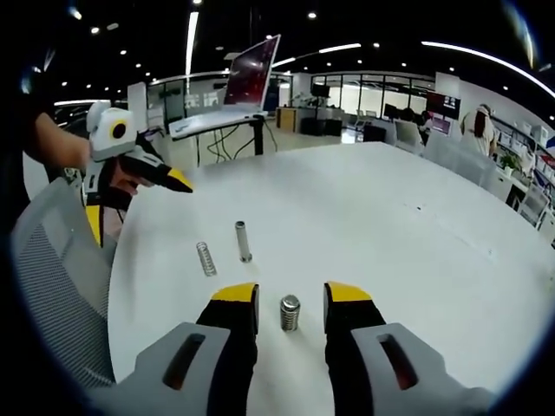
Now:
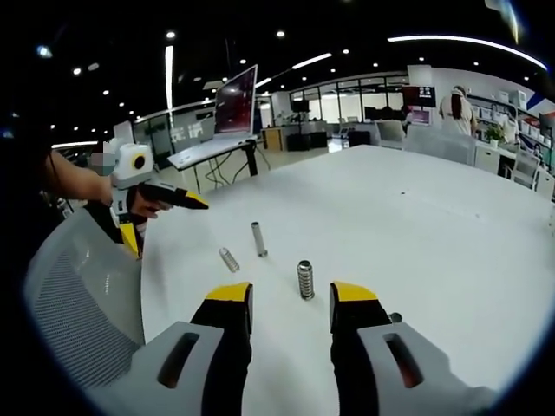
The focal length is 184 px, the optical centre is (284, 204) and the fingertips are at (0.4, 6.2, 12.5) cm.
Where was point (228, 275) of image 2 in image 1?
[202, 279]
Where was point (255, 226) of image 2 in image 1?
[240, 227]
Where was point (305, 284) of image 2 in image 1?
[288, 322]
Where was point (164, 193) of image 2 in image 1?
[145, 168]
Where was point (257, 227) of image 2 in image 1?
[242, 228]
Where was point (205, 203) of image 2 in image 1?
[188, 185]
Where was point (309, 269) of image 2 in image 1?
[295, 309]
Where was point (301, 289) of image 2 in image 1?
[283, 324]
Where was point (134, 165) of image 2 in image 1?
[113, 133]
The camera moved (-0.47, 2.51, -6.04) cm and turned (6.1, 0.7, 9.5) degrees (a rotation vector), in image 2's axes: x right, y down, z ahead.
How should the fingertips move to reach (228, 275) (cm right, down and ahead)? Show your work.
Same point in image 1: (202, 279)
Lens distortion: too large to triangulate
Estimated depth ≈ 24.7 cm
Right of the camera ≈ -8.2 cm
Down from the camera ≈ 10.5 cm
Offset = (right, down, depth) - fingertips = (-8.2, 10.5, 24.7) - (0.4, 6.2, 12.5) = (-8.6, 4.3, 12.2) cm
Between the fingers? no
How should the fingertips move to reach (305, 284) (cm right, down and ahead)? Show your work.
Same point in image 1: (288, 322)
Lens distortion: too large to triangulate
Estimated depth ≈ 19.0 cm
Right of the camera ≈ 2.3 cm
Down from the camera ≈ 8.9 cm
Offset = (right, down, depth) - fingertips = (2.3, 8.9, 19.0) - (0.4, 6.2, 12.5) = (1.9, 2.7, 6.5) cm
Between the fingers? no
